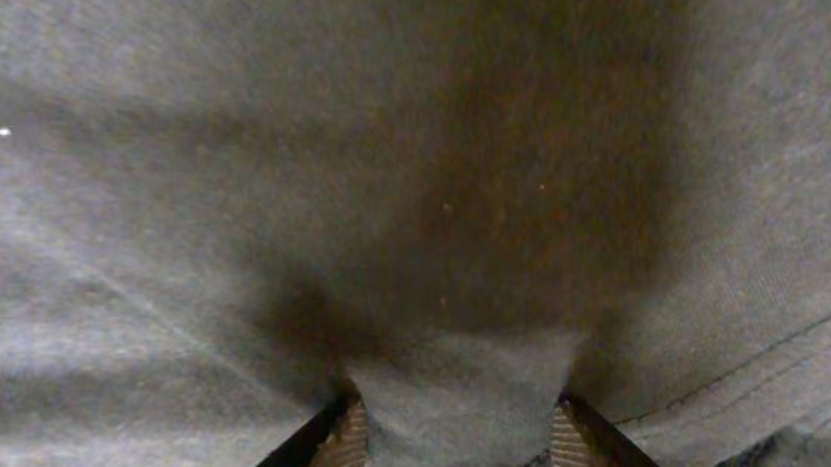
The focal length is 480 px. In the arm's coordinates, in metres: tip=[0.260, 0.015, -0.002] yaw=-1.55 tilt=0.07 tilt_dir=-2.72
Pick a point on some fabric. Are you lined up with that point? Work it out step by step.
Fabric: pixel (470, 195)
Where the gripper would land: (457, 406)
Offset right in the image: about 0.002 m
Offset up in the image: about 0.046 m
Image right, in the arm's axes = (cos(yaw), sin(yaw)) = (cos(-1.55), sin(-1.55)) = (0.021, -1.000)
Image up, in the arm's axes = (-sin(yaw), cos(yaw)) = (1.000, 0.021)
Move = offset right * image right + offset up * image up = 0.002 * (0.021, -1.000) + 0.046 * (1.000, 0.021) = (0.046, -0.001) m
Target = tip + move = (0.260, 0.015) + (0.046, -0.001) = (0.306, 0.014) m
Length of the move = sqrt(0.046^2 + (-0.001)^2) = 0.046 m
Lined up (within 0.02 m)? 0.046 >= 0.02, so no
